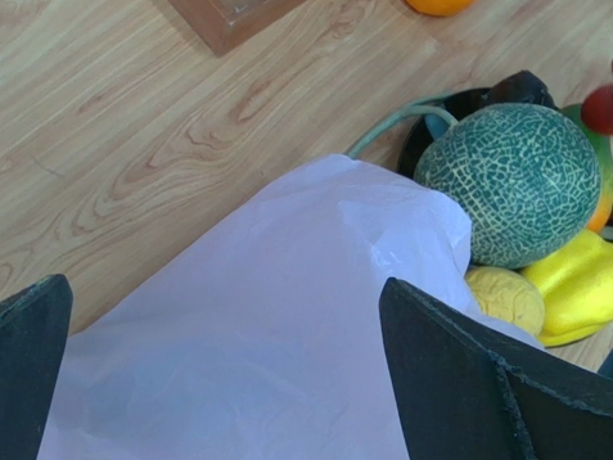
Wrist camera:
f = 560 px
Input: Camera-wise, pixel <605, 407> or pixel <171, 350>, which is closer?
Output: Pixel <605, 407>.
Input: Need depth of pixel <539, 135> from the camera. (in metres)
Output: Approximately 0.376 metres.
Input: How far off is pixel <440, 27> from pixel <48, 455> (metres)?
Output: Approximately 0.487 metres.
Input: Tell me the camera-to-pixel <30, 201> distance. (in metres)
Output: Approximately 0.380 metres.
